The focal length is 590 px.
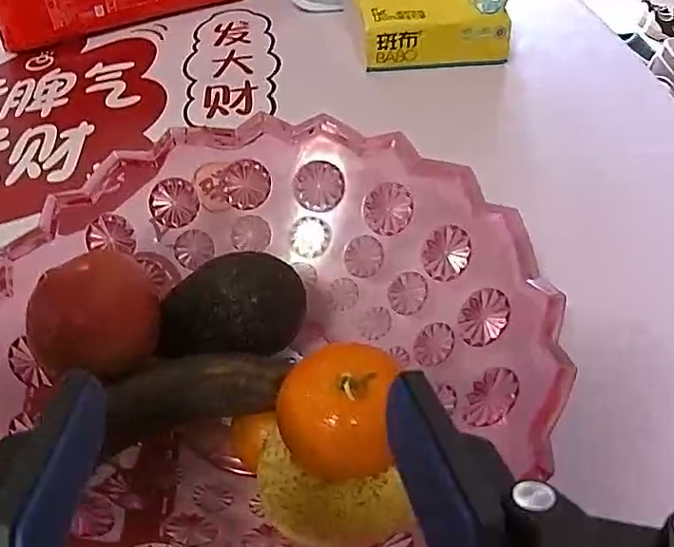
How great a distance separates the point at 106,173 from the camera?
30.3cm

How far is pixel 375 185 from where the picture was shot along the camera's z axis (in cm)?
32.1

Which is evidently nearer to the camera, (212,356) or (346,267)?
(212,356)

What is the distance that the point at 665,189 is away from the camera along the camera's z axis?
0.391 meters

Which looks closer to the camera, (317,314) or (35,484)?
(35,484)

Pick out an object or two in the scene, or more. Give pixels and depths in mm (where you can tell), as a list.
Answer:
- blackened banana [204, 391]: 228 mm
- dark avocado [232, 302]: 270 mm
- yellow pear [337, 506]: 186 mm
- pink glass fruit plate [479, 241]
- tangerine [337, 406]: 169 mm
- red apple [95, 312]: 228 mm

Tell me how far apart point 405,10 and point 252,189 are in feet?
0.768

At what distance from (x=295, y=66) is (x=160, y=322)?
0.318m

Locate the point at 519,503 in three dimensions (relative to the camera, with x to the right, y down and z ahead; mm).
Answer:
(29, 35, 81)

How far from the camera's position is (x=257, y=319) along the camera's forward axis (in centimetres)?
27.1

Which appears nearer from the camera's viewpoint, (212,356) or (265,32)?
(212,356)

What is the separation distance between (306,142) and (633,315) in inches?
8.84

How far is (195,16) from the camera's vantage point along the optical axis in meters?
0.556

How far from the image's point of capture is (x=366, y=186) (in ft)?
1.061

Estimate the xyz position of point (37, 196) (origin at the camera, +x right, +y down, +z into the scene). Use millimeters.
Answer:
(-222, -56, 389)

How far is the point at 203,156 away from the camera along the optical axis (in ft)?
1.062

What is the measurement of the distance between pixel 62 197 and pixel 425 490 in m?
0.264

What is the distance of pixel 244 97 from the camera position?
0.459 m
